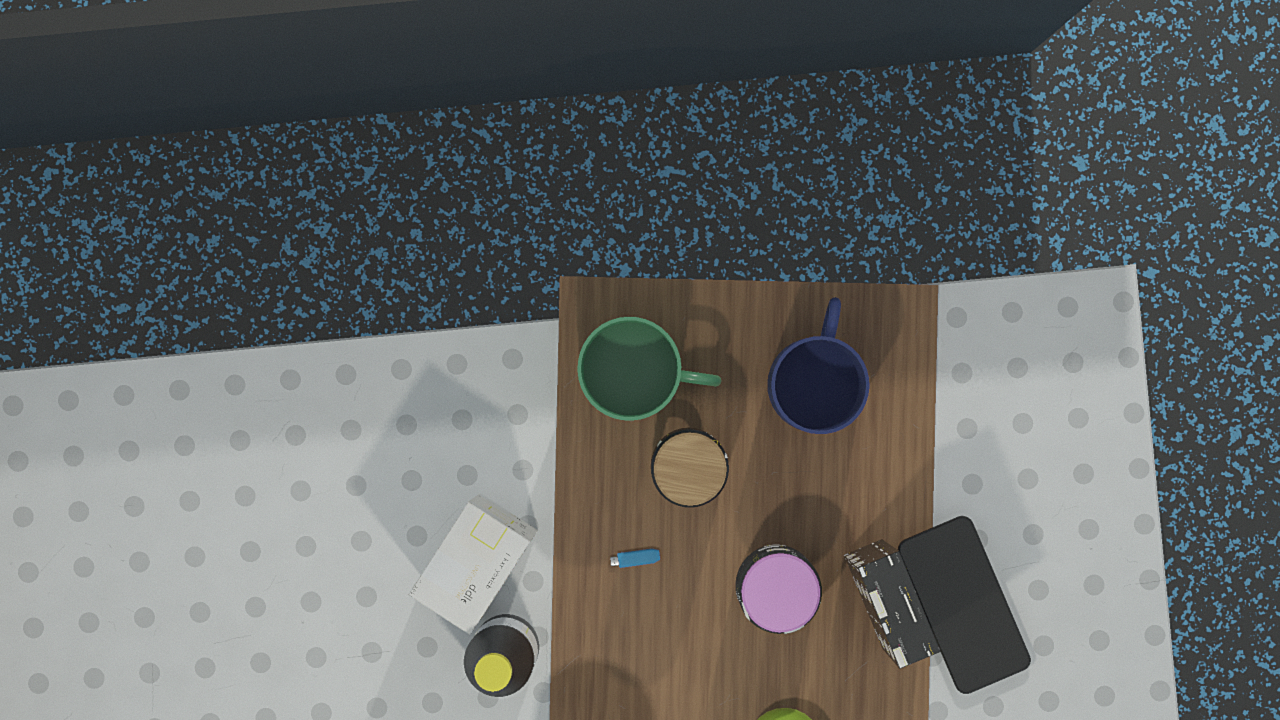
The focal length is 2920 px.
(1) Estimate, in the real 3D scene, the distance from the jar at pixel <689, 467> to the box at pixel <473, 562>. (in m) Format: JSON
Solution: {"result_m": 0.21}
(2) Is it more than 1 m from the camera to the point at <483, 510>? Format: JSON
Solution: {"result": true}
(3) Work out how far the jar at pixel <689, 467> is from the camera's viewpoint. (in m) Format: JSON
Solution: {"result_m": 2.52}
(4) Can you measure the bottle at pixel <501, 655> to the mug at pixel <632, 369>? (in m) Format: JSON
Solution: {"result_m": 0.34}
